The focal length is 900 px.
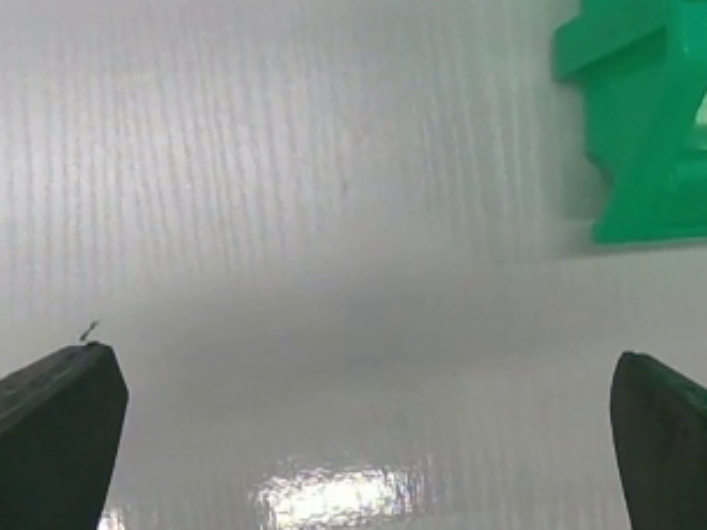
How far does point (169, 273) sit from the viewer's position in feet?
0.82

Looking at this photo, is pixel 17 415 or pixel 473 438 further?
pixel 473 438

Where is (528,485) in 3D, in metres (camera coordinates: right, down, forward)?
(0.052, 0.065, 0.266)

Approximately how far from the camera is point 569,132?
266mm

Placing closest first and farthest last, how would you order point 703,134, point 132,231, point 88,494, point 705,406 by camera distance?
point 705,406
point 88,494
point 132,231
point 703,134

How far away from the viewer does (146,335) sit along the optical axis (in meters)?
0.25

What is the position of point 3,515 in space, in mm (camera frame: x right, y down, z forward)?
(-41, 29, 107)

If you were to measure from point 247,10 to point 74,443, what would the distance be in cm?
15.8

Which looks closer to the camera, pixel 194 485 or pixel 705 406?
pixel 705 406

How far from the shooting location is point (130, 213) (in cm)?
25.0

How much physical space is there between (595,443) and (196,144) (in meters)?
0.15

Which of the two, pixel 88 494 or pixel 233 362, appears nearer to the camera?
pixel 88 494

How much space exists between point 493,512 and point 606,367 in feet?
0.18

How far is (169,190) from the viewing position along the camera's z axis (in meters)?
0.25

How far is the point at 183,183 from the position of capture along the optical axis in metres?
0.25

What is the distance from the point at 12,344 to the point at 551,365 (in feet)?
0.50

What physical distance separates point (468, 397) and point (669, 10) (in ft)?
0.40

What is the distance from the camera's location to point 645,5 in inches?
8.03

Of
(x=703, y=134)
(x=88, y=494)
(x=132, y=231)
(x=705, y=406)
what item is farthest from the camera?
(x=703, y=134)

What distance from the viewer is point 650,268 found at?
0.27 metres

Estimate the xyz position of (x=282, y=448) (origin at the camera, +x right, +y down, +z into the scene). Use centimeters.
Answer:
(-2.0, 5.2, 25.6)

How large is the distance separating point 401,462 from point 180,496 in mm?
63

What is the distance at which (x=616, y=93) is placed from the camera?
0.23 meters
